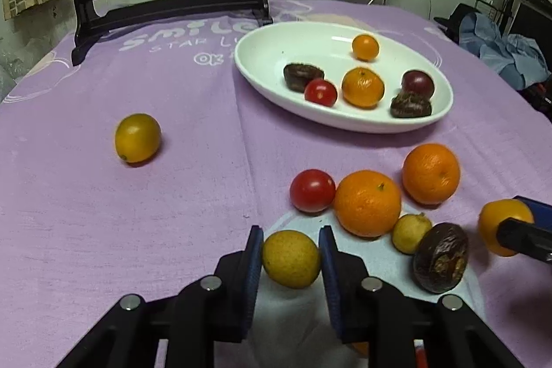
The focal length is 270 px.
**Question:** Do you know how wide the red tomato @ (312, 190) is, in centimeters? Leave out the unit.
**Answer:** 3

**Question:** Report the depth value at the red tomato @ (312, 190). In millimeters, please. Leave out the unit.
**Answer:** 163

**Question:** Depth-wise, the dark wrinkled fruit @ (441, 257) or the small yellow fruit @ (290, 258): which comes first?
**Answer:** small yellow fruit

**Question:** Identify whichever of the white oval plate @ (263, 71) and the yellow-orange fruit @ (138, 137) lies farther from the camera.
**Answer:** white oval plate

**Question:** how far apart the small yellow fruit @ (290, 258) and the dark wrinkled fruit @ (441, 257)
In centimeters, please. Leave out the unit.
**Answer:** 9

